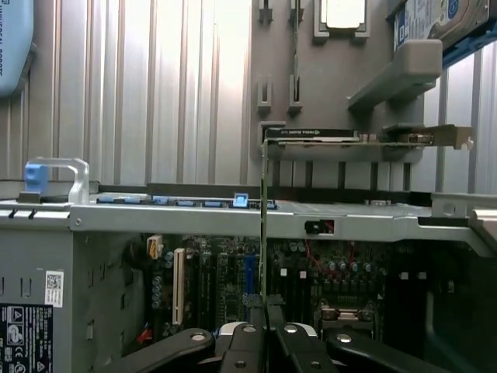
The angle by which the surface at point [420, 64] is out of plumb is 88°.
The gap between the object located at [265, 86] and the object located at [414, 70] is 9.0 cm.
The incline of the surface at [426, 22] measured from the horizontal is 89°.
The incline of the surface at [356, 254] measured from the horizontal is 3°.
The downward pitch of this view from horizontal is 89°.
